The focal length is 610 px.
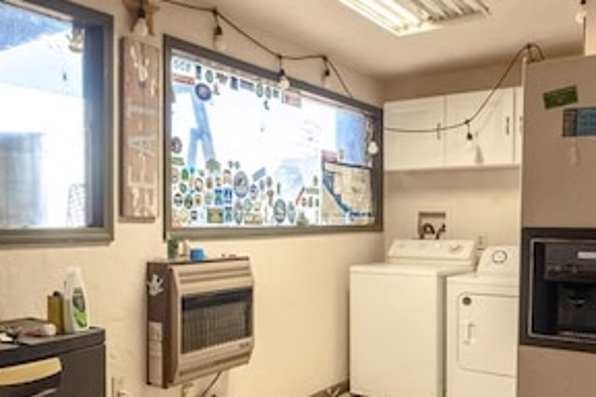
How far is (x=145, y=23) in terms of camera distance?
2.73 metres

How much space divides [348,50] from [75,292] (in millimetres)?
2743

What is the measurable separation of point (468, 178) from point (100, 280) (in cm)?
317

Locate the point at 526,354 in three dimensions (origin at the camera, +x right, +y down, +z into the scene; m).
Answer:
(0.77, 0.54, 2.16)

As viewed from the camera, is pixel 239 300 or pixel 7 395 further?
pixel 239 300

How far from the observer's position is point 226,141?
11.4 ft

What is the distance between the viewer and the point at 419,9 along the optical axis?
3.21m

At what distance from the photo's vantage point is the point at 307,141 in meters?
4.24

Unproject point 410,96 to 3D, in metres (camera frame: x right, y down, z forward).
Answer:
(0.87, -0.81, 5.10)

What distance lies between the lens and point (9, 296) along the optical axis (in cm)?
218

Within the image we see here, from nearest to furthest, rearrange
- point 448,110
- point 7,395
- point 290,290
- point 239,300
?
1. point 7,395
2. point 239,300
3. point 290,290
4. point 448,110

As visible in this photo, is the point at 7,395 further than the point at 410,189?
No

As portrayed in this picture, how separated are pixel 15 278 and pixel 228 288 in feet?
3.83

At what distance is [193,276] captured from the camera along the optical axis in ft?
9.39

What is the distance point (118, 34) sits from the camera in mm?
2700

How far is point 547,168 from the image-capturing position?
7.10 ft

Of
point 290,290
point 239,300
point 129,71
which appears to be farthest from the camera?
point 290,290

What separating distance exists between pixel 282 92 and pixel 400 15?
96 cm

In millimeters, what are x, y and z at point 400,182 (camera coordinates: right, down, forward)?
(804, -112, 5128)

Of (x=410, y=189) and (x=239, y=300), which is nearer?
(x=239, y=300)

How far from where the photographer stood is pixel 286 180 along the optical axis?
4005 millimetres

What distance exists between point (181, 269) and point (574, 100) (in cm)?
171

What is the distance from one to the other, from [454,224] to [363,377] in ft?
4.58
